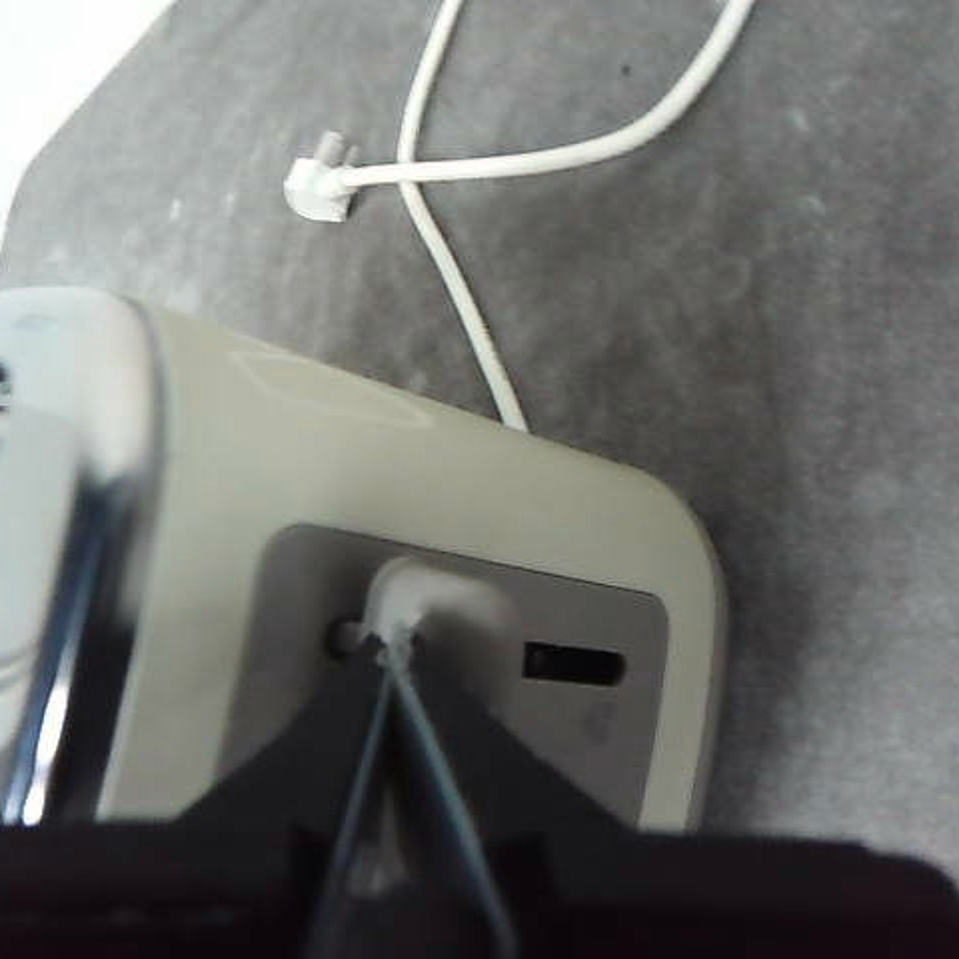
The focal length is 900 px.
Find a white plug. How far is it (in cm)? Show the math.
Pixel: (316, 190)
Opposite edges: (308, 218), (337, 133)
Size in pixels = √((337 - 308)² + (218 - 133)²) = 90 px
Physical size ≈ 4.1 cm
Distance = focal length · physical size / size in pixels = 900 · 4.1 / 90 = 41.0 cm
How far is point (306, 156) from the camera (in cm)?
44.9
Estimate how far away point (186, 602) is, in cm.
12.8
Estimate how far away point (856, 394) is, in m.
0.219
